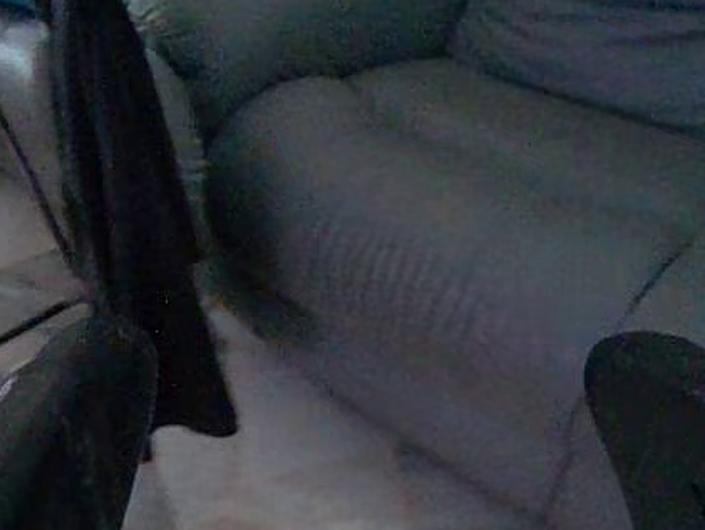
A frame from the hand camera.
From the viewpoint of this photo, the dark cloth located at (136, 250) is 568 millimeters away.
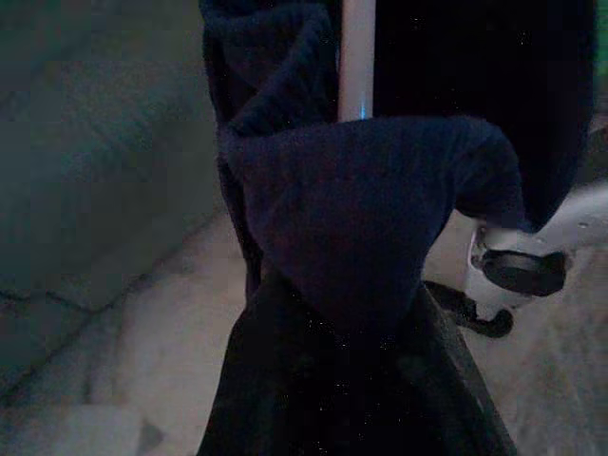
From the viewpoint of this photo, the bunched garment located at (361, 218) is 55 millimeters away.
